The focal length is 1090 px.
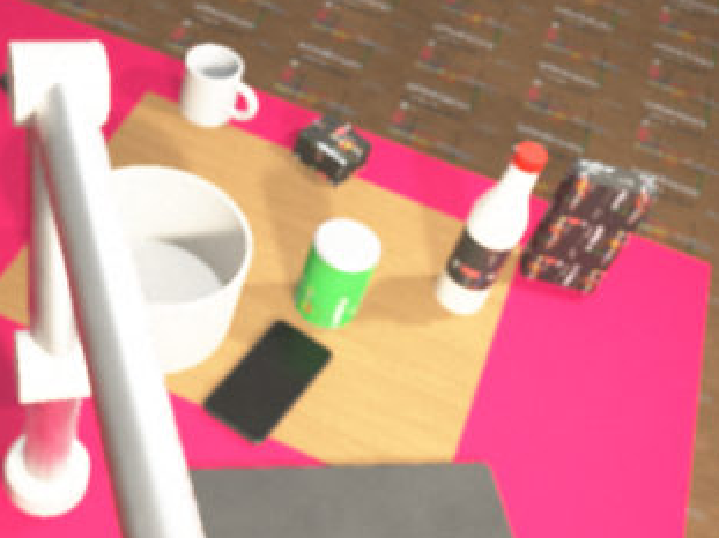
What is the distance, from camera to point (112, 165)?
1326mm

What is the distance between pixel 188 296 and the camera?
1.22 m

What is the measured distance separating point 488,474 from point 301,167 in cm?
47.8

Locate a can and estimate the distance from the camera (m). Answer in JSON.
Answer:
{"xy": [336, 273], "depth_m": 1.171}

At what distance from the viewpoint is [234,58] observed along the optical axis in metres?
1.41

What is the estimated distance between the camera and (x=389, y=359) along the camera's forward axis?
123.9 cm

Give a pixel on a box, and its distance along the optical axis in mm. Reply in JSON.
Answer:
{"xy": [586, 225], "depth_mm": 1313}

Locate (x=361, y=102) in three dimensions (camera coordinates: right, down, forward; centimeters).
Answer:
(0.3, -39.2, 258.9)

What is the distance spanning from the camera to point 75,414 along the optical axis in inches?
36.30

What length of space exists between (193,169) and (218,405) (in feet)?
1.18

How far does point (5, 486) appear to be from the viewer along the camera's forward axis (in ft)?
3.27

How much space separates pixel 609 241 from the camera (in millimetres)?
1328

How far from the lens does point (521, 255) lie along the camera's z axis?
4.598ft

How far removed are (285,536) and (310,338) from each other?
252 mm

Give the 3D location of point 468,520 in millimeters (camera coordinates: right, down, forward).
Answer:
(108, 253, 1111)

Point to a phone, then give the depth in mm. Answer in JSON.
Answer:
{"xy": [267, 382], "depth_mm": 1161}

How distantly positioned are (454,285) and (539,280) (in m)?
0.15
